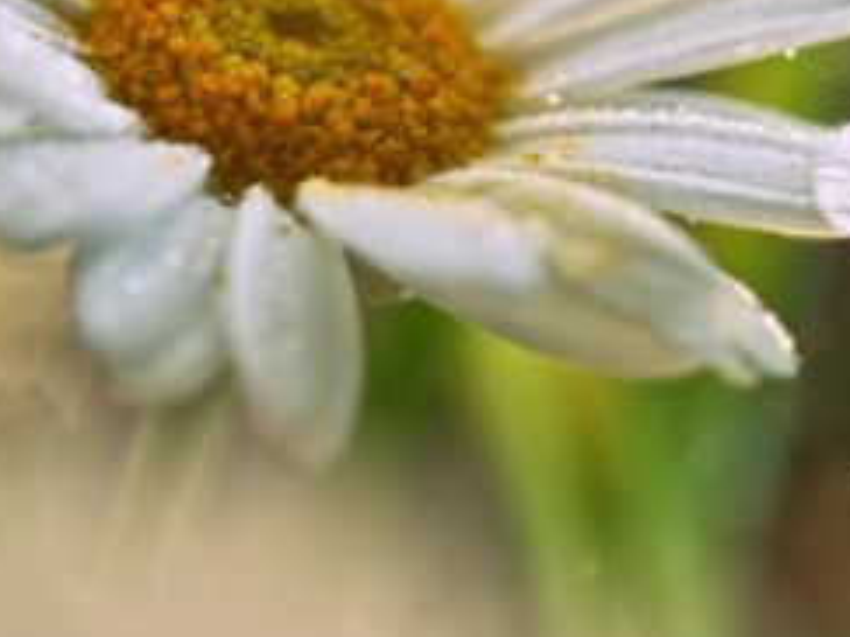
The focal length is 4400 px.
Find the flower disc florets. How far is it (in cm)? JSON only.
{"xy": [292, 57], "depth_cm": 15.2}
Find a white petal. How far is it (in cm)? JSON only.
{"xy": [561, 271], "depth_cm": 12.9}
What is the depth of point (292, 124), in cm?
14.7
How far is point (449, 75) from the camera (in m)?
0.156
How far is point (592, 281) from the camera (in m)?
0.128
